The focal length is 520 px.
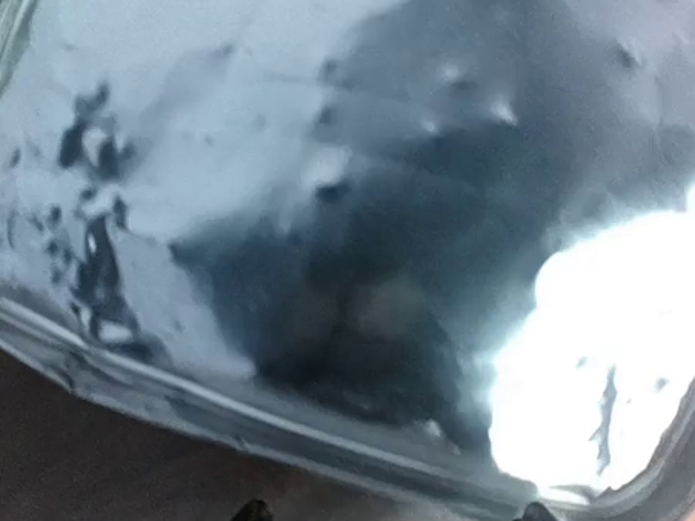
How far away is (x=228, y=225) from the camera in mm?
94

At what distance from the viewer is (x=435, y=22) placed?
3.54 inches

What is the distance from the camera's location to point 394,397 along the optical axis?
0.10 metres

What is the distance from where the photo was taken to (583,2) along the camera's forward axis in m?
0.09

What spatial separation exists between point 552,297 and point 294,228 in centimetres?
5.3

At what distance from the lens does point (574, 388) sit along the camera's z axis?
0.331 ft

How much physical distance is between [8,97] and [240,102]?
51 mm

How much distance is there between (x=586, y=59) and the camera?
0.300 feet

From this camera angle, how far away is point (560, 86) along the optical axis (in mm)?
92

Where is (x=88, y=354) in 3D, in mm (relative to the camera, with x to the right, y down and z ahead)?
(-54, 19, 98)

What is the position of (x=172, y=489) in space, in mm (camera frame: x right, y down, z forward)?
(-39, 50, 103)

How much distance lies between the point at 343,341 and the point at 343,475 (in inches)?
1.19

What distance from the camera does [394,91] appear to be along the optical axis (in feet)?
0.30

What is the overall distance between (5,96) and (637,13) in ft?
0.44

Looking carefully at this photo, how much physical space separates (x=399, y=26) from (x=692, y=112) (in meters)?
0.07

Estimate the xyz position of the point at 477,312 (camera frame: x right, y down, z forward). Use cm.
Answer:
(2.5, 1.0, 9.8)

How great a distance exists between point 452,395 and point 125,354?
0.220 feet

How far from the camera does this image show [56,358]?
98 millimetres
